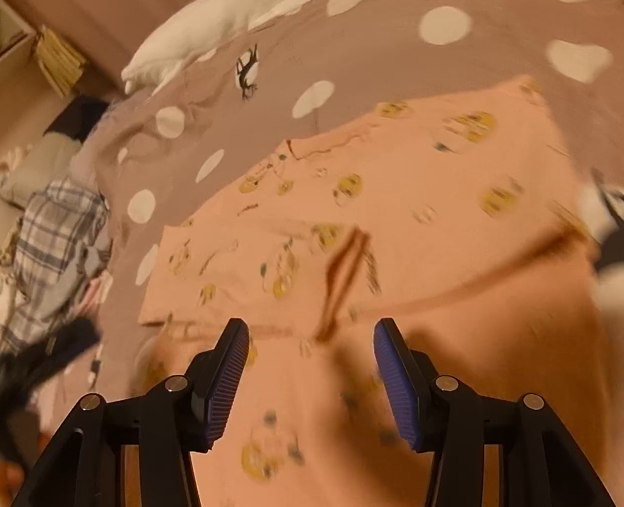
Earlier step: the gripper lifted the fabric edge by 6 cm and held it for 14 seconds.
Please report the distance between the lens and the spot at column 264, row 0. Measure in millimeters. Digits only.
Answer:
465
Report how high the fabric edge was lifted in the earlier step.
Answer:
6 cm
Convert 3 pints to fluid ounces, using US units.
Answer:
48 US fluid ounces
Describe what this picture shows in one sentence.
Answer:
A black two-fingered gripper is held over a peach garment with a yellow print, which lies partly folded on brownish bedding with white spots.
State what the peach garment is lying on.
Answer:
Spotted bedding
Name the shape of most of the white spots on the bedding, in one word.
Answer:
Round
